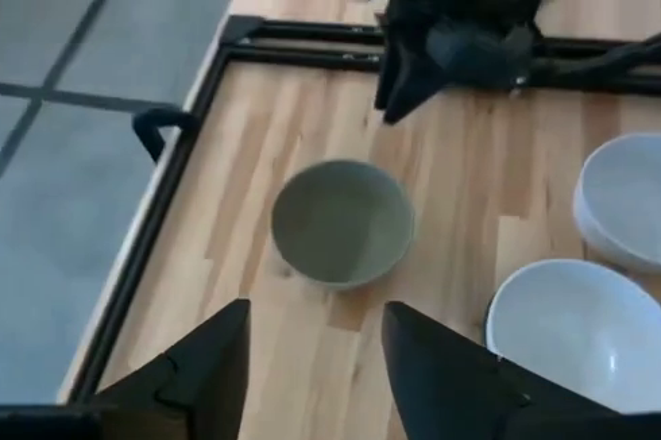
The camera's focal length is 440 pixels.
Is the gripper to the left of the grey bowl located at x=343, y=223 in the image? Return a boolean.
true
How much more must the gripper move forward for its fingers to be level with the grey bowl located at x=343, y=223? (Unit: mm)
398 mm
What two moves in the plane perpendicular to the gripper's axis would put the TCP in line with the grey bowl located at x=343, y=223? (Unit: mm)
right: 57 mm, down: 94 mm
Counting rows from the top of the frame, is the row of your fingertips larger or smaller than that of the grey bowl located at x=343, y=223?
larger
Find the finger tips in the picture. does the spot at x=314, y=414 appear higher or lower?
lower
